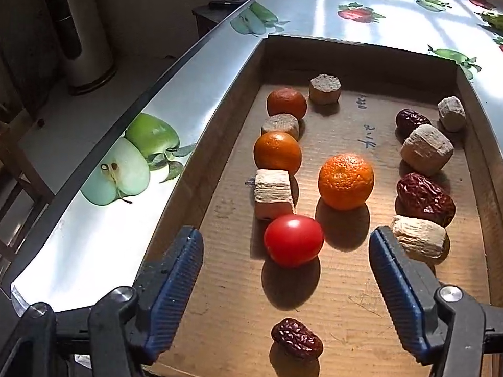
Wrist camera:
Input: Checking: how far is the wrinkled dark red date at (289, 332) from my camera right now? No need to be exact.
Output: around 13 cm
Input: What would you say the width of the red tomato at (292, 238) is? No need to be exact.
Output: around 3 cm
Input: At what distance from the camera does the red tomato at (292, 238) appear? No need to be exact.
Output: around 16 cm
